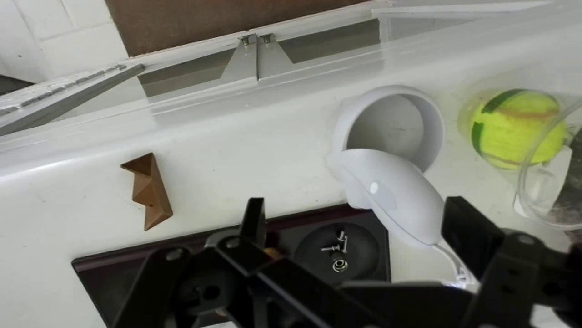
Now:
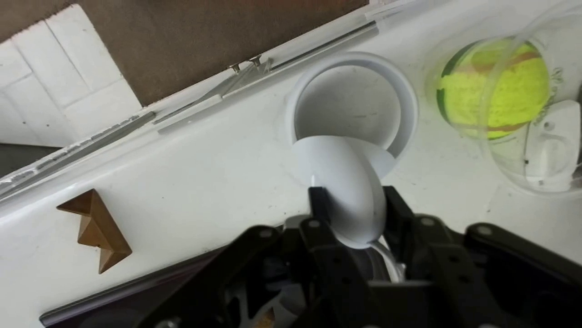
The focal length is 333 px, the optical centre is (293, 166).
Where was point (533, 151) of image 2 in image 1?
[529, 181]
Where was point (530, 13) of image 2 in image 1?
[554, 70]
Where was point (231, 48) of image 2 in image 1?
[232, 15]
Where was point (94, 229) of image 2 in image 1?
[150, 190]
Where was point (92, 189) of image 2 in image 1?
[151, 153]
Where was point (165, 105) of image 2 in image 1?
[156, 61]
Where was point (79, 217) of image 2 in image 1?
[133, 176]
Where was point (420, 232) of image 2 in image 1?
on the gripper
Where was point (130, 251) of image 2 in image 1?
[171, 214]
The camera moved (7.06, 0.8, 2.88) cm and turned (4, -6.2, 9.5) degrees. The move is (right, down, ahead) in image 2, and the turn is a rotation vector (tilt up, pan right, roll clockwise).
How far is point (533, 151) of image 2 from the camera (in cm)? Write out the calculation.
Same point in image 1: (529, 181)
Lens distortion: small
Without the rotation = (529, 181) rotated by (-4, 6.2, -9.5) degrees = (589, 161)
Shift in x = 589 − 533 = 56 px
Pixels from centre = 589 − 293 = 296 px
Depth = (focal length × move right − pixels from centre × move ahead) ÷ shift = (333 × 7.06 − 296 × 2.88) ÷ 56 = (2350.98 − 852.48) ÷ 56 = 1498.5 ÷ 56 = 26.8 cm
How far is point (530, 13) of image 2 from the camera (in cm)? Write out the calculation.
Same point in image 1: (554, 70)
Lens distortion: small
Without the rotation = (554, 70) rotated by (-4, 6.2, -9.5) degrees = (591, 39)
Shift in x = 591 − 530 = 61 px
Pixels from centre = 591 − 293 = 298 px
Depth = (focal length × move right − pixels from centre × move ahead) ÷ shift = (333 × 7.06 − 298 × 2.88) ÷ 61 = (2350.98 − 858.24) ÷ 61 = 1492.74 ÷ 61 = 24.5 cm
